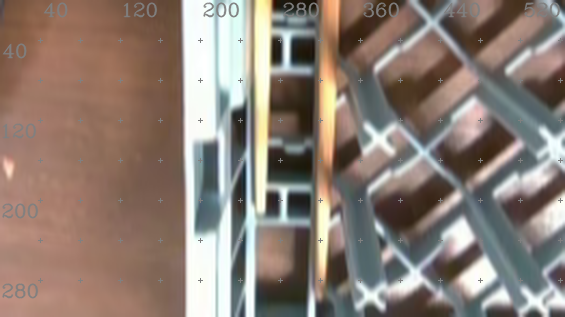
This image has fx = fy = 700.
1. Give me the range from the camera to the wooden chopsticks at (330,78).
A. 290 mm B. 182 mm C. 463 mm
A.
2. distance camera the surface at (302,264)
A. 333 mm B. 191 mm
A.
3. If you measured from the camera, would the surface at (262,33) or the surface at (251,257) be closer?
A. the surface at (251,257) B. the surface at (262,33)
B.
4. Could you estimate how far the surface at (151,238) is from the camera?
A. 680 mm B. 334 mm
B.
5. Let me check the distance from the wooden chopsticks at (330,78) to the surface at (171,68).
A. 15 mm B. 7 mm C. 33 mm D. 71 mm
D.
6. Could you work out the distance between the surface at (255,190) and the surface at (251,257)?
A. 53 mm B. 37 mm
B.
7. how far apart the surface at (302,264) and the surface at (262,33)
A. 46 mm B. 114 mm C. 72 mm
B.
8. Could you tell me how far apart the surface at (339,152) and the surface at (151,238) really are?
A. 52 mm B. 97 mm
B.
